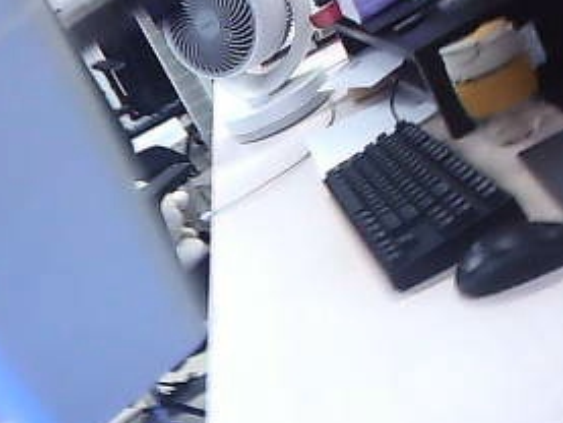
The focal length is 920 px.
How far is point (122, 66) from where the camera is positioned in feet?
15.64

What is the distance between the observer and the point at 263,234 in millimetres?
1220

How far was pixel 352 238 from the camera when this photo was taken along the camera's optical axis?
3.488 feet

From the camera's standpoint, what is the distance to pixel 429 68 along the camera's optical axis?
1158mm

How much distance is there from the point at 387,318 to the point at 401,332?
0.04 meters

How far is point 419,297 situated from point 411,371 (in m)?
0.12

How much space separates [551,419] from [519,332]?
0.12 m

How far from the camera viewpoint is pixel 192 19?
64.99 inches

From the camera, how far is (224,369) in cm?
91.7

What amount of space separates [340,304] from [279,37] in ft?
2.73

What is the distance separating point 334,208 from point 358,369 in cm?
40.9

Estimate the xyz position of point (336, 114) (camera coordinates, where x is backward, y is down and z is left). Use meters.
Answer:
(-1.587, -0.162, -0.092)

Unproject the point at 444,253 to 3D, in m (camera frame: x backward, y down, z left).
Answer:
(-0.882, 0.040, -0.152)

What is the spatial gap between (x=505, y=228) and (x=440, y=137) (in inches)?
15.98

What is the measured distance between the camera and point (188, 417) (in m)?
2.30

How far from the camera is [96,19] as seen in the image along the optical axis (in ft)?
0.75

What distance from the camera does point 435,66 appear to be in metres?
1.16

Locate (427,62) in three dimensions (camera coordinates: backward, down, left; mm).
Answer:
(-1157, -181, -177)
